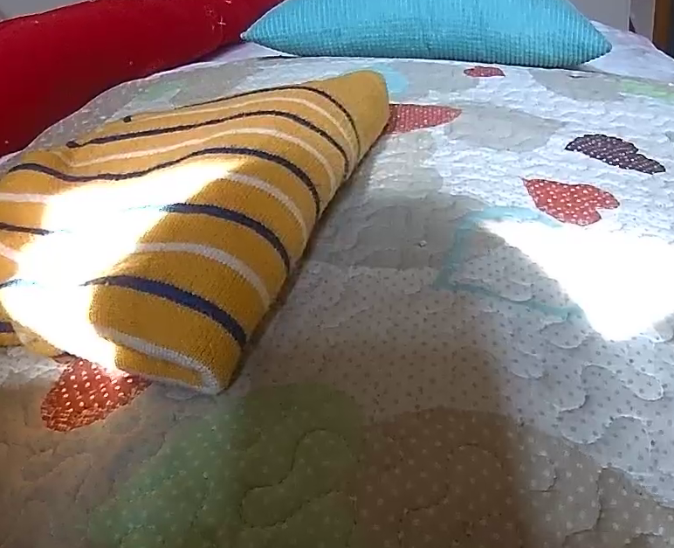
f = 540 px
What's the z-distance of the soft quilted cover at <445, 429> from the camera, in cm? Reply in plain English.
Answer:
From the viewpoint of this photo, the soft quilted cover at <445, 429> is 15.8 cm away.
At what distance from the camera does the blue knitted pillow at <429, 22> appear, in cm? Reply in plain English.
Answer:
In camera coordinates, the blue knitted pillow at <429, 22> has a depth of 58.5 cm.
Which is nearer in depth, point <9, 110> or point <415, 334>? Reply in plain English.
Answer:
Checking point <9, 110> against point <415, 334>, the one with less depth is point <415, 334>.
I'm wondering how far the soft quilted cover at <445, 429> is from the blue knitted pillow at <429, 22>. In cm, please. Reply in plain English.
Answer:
The soft quilted cover at <445, 429> lies at a distance from the blue knitted pillow at <429, 22> of about 55.9 cm.
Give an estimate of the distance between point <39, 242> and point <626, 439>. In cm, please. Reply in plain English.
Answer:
A string stretched from point <39, 242> to point <626, 439> would measure 25.2 cm.
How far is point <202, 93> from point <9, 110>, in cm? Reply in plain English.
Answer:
The vector from point <202, 93> to point <9, 110> has a length of 24.5 cm.
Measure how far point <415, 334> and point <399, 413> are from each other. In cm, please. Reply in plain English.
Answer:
The Euclidean distance from point <415, 334> to point <399, 413> measures 4.1 cm.
